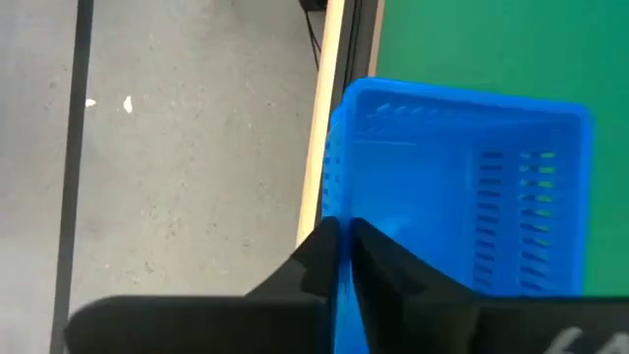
lateral offset of the blue basket at x=457, y=163 from the gripper fingers? (in mm) Use signs: + is right.
=> +65
What vertical jog, in the gripper's frame, puts the fingertips in line with the blue basket at x=457, y=163? (in mm) Use signs: + is up.
=> +5
What forward distance along the approach axis separates the fingertips from the blue basket at x=457, y=163? (in mm)
=> 68
